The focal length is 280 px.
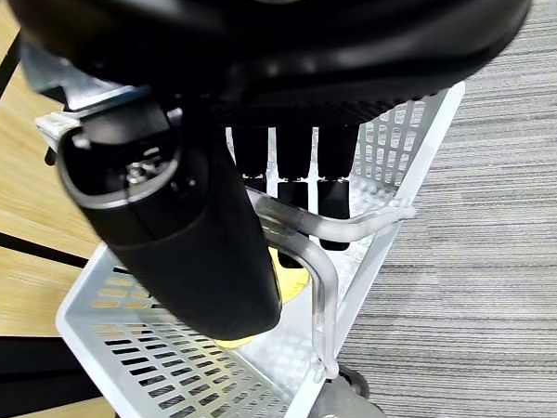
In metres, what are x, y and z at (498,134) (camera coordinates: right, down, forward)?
(0.511, -0.174, 0.666)

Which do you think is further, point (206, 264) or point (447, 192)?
point (447, 192)

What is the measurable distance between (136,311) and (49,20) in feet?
1.179

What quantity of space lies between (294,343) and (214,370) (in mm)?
122

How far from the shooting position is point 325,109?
6.4 cm

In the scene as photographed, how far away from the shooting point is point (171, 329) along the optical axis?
1.144 feet

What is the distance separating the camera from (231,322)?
97 mm

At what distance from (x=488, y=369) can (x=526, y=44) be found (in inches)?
32.20

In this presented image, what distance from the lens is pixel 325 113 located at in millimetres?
67

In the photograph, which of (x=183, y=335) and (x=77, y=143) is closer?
(x=77, y=143)

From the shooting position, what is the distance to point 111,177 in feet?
0.194

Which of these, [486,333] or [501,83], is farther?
[501,83]

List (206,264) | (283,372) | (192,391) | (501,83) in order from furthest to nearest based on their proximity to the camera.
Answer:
(501,83), (283,372), (192,391), (206,264)

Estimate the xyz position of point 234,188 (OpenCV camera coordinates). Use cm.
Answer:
(-1.1, -0.5, 7.1)

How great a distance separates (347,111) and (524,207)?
2.351 ft

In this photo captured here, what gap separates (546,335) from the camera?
49.8 centimetres

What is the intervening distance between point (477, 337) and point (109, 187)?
0.660 meters

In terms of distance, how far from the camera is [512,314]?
521mm

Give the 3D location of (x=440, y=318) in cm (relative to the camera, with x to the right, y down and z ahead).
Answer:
(31.3, 21.1, 54.4)

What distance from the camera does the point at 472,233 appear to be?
0.590 metres

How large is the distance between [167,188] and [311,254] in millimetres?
71

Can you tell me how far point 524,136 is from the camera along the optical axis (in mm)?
649

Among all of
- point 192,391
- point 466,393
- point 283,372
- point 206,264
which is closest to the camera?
point 206,264
